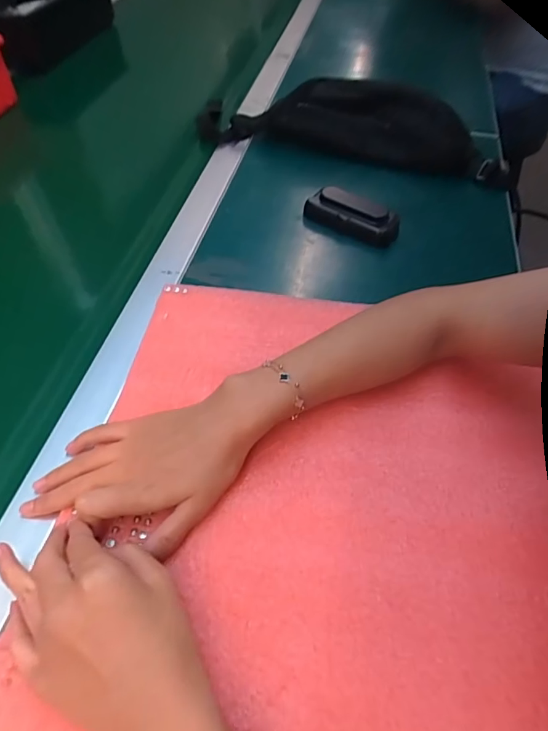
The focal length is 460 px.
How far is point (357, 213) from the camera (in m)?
0.500
